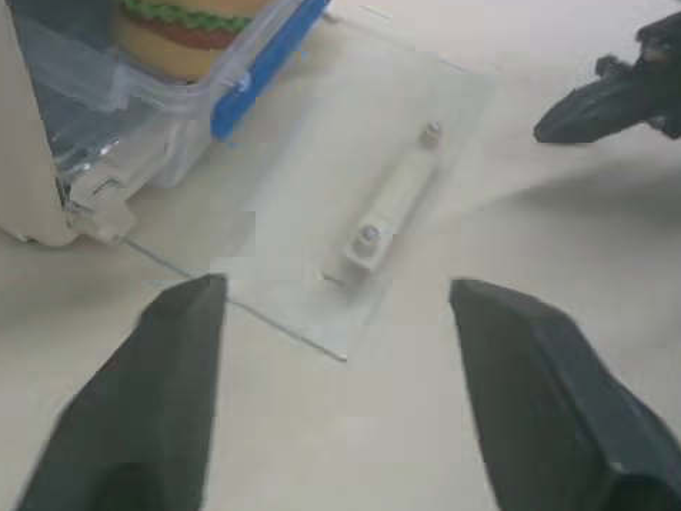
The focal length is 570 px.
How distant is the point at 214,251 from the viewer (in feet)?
0.922

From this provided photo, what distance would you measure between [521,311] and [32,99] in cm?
18.7

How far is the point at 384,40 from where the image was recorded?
42.2 centimetres

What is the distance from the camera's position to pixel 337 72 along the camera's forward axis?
38.9 centimetres

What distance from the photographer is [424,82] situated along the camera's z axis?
0.396 m

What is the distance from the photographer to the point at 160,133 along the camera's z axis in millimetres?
253

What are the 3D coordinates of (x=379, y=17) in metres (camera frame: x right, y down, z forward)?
(0.029, -0.185, 0.440)

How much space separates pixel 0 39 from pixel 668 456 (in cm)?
19.6

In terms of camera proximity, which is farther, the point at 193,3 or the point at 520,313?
the point at 193,3

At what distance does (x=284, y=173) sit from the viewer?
1.056ft

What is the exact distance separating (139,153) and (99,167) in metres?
0.020

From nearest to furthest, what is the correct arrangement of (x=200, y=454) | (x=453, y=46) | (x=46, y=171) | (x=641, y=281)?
(x=200, y=454), (x=46, y=171), (x=641, y=281), (x=453, y=46)

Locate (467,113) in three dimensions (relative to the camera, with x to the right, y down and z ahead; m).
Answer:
(0.084, -0.095, 0.380)

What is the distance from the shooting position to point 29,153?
0.686 ft

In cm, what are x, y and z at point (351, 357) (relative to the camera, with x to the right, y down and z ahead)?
(0.5, 4.7, 25.8)

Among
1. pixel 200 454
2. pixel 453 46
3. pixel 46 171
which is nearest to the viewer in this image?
pixel 200 454

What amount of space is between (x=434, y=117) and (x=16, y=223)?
10.06 inches

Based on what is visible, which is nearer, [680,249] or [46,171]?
[46,171]

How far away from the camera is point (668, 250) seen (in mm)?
330

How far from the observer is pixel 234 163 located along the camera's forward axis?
12.61 inches

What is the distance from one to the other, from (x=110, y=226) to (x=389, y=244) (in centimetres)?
14.0

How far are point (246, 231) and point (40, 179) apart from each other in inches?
4.07
